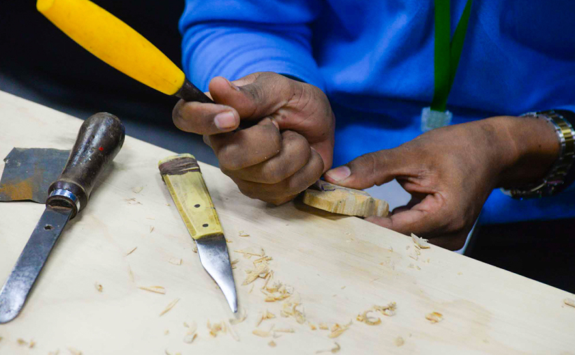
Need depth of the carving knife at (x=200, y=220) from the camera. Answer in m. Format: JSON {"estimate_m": 0.515}
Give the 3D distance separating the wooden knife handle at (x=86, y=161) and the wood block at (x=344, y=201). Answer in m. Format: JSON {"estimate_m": 0.226}
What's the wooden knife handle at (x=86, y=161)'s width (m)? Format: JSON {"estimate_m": 0.032}
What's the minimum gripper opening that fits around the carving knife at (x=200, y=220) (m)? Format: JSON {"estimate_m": 0.028}
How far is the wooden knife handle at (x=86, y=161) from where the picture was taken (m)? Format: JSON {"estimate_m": 0.529}
